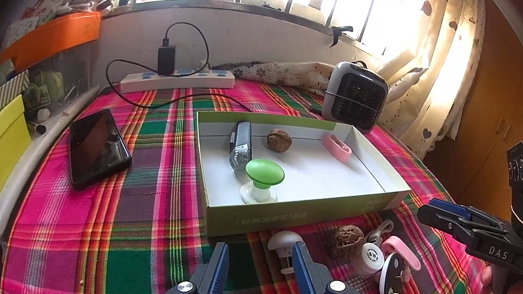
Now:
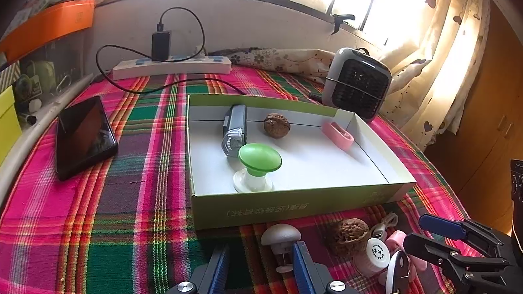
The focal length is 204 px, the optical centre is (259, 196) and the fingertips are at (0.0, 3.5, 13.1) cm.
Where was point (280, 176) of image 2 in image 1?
[283, 188]
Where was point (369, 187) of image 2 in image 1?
[366, 196]
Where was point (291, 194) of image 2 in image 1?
[293, 204]
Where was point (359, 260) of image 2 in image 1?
[355, 262]
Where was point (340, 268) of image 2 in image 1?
[338, 270]
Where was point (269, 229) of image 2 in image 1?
[274, 236]
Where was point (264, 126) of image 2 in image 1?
[267, 141]
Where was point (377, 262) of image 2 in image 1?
[372, 265]
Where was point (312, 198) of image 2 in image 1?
[312, 208]
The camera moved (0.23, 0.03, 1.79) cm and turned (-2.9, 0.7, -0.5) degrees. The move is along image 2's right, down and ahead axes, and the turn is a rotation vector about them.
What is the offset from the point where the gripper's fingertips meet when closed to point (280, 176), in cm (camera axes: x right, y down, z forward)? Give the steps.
In image 1: (283, 188)
Lens distortion: small
Corrected for the turn = (283, 188) rotated by (2.9, -0.7, 0.5) degrees = (281, 178)
Parallax in y = 178 - 176 = 2 px, too small to triangulate
Estimated depth ~ 18.7 cm
Right of the camera = (x - centre x) * depth / focal length = (280 - 259) * 18.7 / 204 = 1.9 cm
Down from the camera = (y - centre y) * depth / focal length = (176 - 196) * 18.7 / 204 = -1.8 cm
From the fingertips = (right, down, depth) - fingertips = (1.9, -1.8, 18.7) - (0.0, 3.5, 13.1) = (1.9, -5.3, 5.6) cm
Between the fingers? no
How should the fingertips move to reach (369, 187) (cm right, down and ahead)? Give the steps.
In image 1: (366, 196)
Lens distortion: too large to triangulate
Estimated depth ~ 15.6 cm
Right of the camera ~ 9.4 cm
Down from the camera ~ -0.8 cm
From the fingertips = (right, down, depth) - fingertips = (9.4, -0.8, 15.6) - (0.0, 3.5, 13.1) = (9.4, -4.3, 2.5) cm
Between the fingers? no
